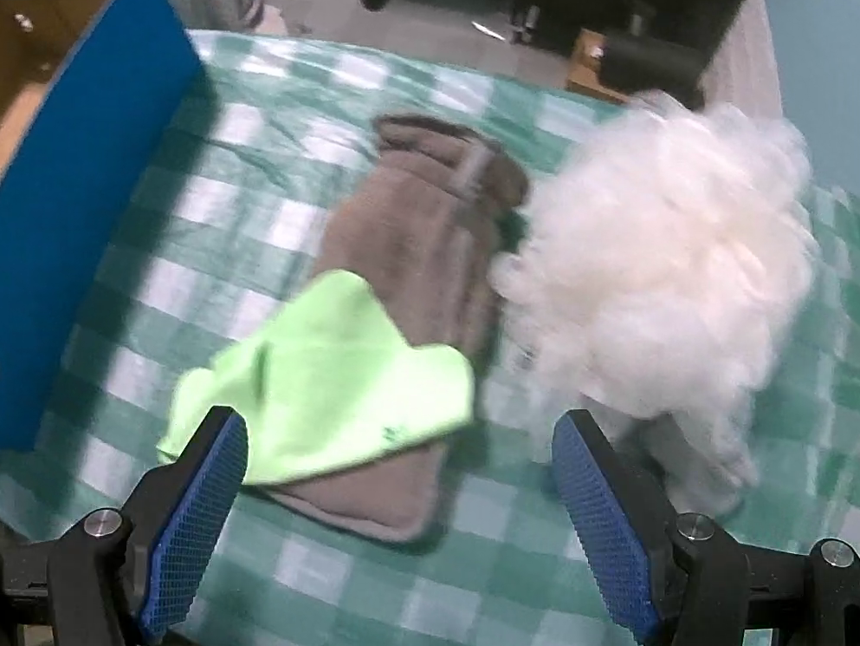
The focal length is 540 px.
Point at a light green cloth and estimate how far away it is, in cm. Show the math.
Location: (326, 385)
Edges: (282, 308), (336, 470)
Apparent span = √((336 − 282)² + (470 − 308)²) = 171 px
Real span ≈ 8.2 cm
Distance from the camera = focal length × real span ÷ apparent span = 540 × 8.2 ÷ 171 = 25.9 cm
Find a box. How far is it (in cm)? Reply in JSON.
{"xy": [67, 83], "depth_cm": 24.1}
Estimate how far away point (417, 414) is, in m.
0.240
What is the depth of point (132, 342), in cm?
30.1
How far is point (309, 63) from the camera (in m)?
0.352
